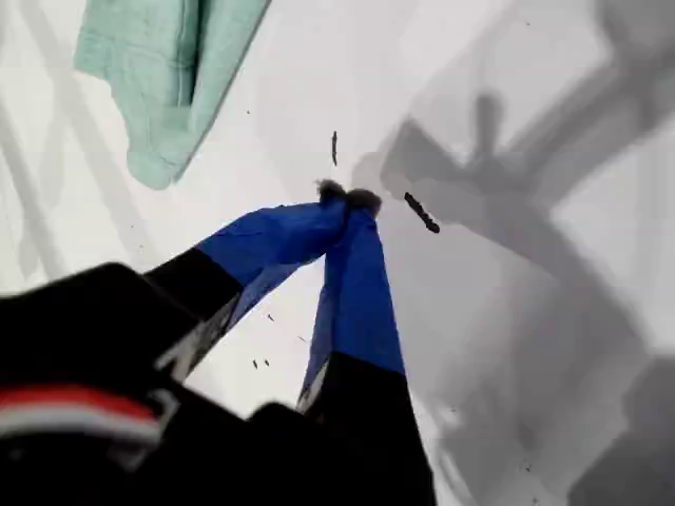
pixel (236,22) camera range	22 cm.
